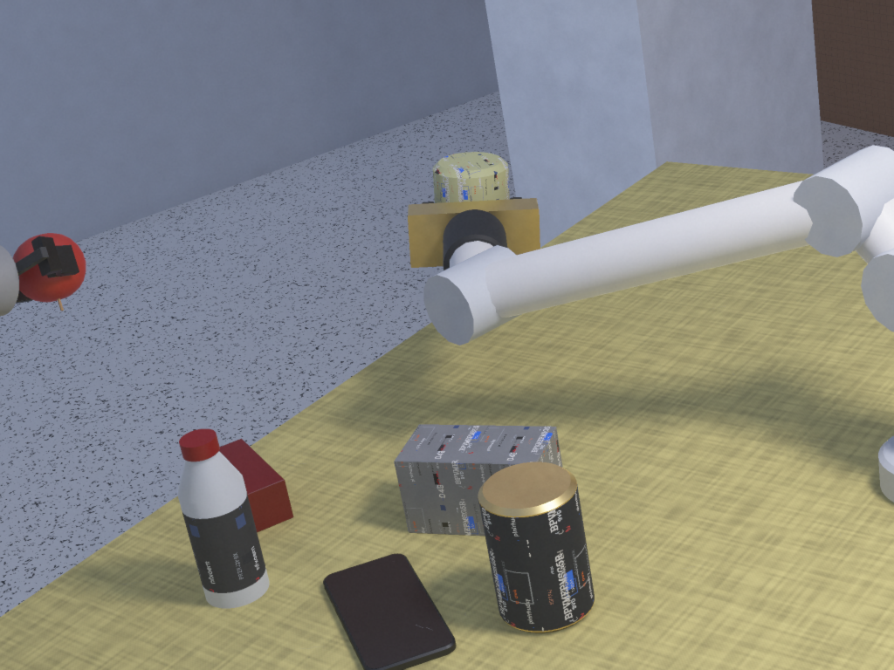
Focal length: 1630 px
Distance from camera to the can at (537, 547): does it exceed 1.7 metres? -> No.
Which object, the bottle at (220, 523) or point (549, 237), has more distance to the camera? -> Point (549, 237).
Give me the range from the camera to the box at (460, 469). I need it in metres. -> Roughly 1.33 metres.
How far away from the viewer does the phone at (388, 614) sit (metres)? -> Roughly 1.26 metres.
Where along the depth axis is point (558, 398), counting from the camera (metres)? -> Roughly 1.56 metres.
